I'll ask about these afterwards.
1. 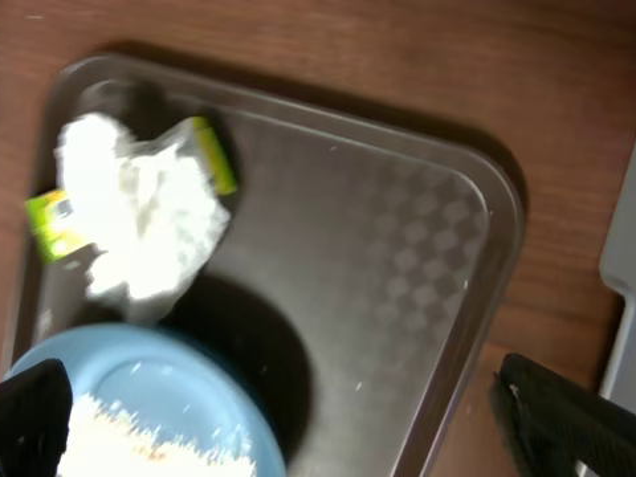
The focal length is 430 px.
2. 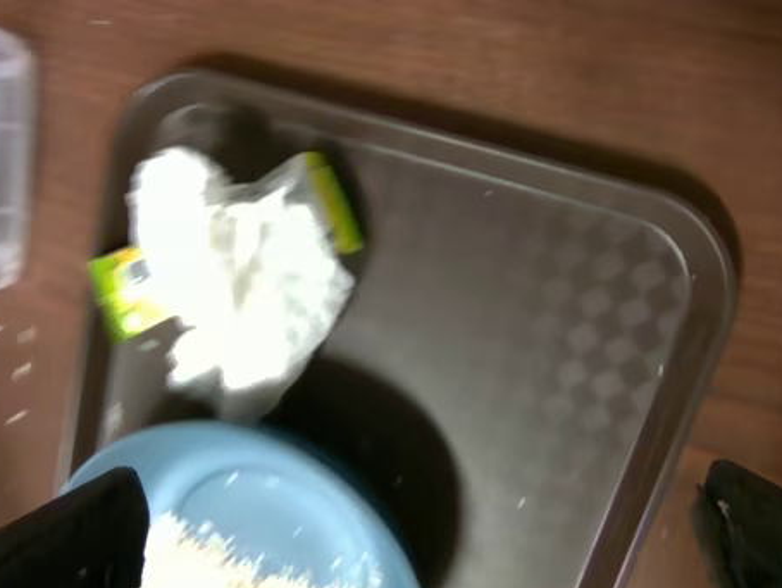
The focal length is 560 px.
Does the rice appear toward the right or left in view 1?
Left.
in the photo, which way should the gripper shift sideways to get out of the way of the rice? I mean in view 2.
Right.
